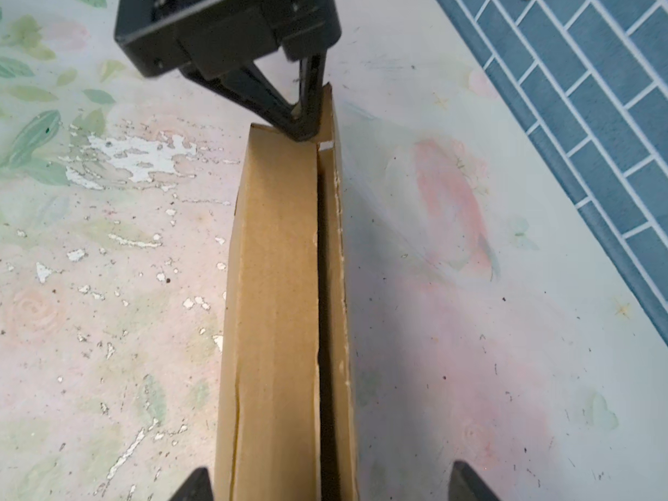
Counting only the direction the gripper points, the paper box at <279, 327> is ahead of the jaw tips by 78 mm.
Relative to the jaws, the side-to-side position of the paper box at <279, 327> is 19 mm left.
